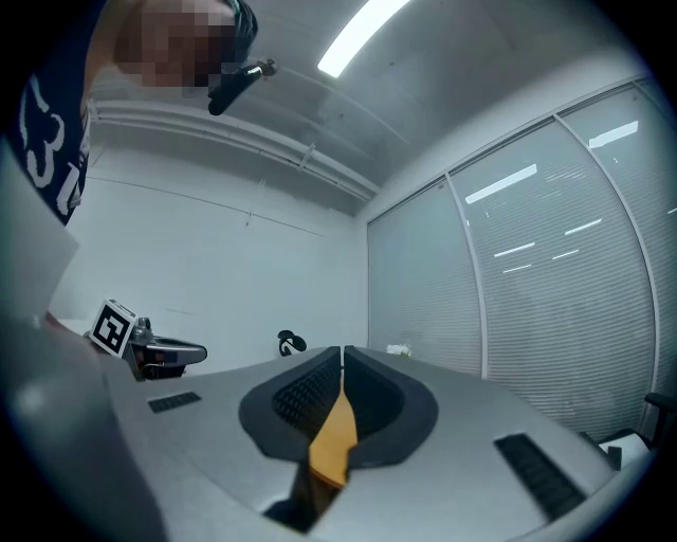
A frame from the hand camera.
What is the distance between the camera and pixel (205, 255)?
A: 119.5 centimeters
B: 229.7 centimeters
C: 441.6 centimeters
A
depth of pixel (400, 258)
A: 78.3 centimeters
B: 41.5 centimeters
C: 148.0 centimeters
C
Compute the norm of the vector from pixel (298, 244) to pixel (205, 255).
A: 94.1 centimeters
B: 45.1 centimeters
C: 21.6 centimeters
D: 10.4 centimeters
A
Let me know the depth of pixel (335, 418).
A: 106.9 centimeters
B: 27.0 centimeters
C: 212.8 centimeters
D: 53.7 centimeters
D
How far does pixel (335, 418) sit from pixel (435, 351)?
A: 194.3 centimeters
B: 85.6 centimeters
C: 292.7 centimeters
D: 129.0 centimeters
B
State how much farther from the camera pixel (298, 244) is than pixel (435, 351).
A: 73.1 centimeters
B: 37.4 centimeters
A
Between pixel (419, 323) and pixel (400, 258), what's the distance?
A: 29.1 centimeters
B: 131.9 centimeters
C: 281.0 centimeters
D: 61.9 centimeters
D
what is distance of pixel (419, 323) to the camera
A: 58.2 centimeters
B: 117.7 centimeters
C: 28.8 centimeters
B
